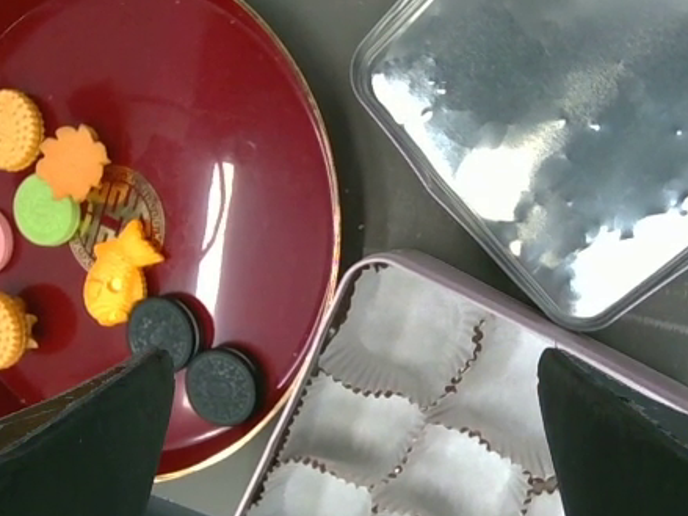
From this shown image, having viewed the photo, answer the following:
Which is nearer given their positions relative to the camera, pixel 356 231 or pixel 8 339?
pixel 356 231

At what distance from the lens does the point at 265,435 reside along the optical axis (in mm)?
358

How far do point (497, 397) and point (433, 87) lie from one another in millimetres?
158

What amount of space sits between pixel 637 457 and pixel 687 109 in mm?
235

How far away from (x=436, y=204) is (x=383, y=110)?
0.184 feet

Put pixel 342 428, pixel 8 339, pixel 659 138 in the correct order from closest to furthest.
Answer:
pixel 659 138, pixel 342 428, pixel 8 339

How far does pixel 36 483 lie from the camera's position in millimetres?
87

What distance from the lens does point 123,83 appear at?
1.206 ft

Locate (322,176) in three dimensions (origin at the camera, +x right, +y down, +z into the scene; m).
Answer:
(-0.011, -0.043, 0.330)

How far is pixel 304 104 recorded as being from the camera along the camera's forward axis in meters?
0.328

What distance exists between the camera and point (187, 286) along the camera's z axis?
0.362 metres

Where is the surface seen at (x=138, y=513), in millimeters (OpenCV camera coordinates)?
(-42, 53, 126)

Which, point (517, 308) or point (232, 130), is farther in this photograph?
point (232, 130)

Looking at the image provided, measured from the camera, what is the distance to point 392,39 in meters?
0.316

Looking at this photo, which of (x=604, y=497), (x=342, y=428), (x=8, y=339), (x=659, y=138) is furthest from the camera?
(x=8, y=339)

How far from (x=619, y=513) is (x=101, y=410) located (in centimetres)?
9.1

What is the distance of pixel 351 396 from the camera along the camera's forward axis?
1.045ft

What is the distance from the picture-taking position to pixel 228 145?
1.143 ft

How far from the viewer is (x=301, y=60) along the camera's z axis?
0.334m

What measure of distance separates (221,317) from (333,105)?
0.442 feet

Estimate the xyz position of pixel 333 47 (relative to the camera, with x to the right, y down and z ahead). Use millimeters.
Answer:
(-5, -111, 329)

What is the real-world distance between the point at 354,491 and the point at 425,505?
0.040 metres

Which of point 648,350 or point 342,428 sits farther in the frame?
point 342,428
